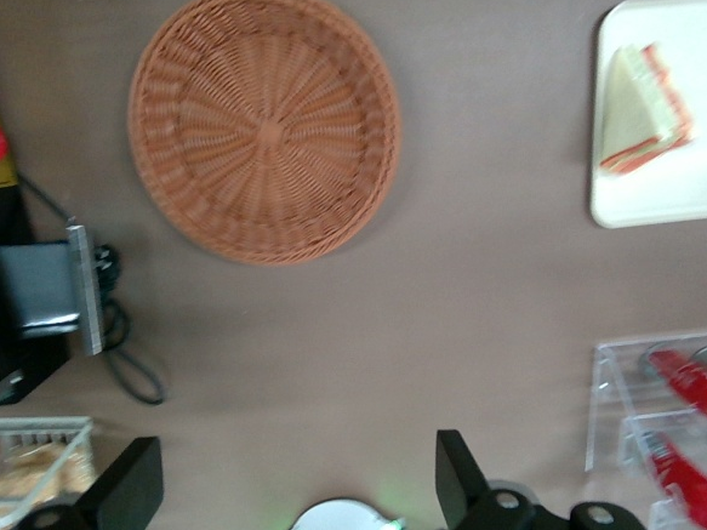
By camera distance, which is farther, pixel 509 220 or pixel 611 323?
pixel 611 323

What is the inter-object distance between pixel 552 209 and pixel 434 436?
0.37m

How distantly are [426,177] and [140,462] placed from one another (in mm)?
518

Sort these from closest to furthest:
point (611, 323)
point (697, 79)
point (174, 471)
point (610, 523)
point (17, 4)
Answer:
point (610, 523) → point (17, 4) → point (697, 79) → point (611, 323) → point (174, 471)

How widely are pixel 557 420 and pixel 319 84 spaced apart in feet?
1.92

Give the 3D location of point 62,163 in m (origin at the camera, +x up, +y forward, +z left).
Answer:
(0.122, 0.577, 0.350)

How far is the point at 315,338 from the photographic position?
65.1cm

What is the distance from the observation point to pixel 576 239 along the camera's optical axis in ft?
2.04

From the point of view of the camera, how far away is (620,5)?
0.55 meters

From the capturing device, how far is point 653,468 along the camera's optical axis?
1.857 feet

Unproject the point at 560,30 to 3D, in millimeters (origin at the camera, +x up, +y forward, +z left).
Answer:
(278, 553, -247)

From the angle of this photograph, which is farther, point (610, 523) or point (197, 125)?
point (197, 125)

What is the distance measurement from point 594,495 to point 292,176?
2.267 ft

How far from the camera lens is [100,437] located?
0.68 m

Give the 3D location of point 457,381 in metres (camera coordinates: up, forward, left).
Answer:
(-0.169, 0.676, -0.152)

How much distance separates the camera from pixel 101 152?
0.57 meters

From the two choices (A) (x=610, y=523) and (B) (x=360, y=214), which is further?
(B) (x=360, y=214)

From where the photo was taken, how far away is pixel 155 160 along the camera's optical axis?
53.8cm

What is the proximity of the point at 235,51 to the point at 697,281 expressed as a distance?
68.2 cm

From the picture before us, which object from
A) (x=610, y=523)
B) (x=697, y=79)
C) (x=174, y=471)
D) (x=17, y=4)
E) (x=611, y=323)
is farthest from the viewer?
(x=174, y=471)

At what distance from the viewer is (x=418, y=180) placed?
596 mm

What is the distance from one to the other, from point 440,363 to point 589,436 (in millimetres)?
275

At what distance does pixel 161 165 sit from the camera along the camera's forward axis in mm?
545
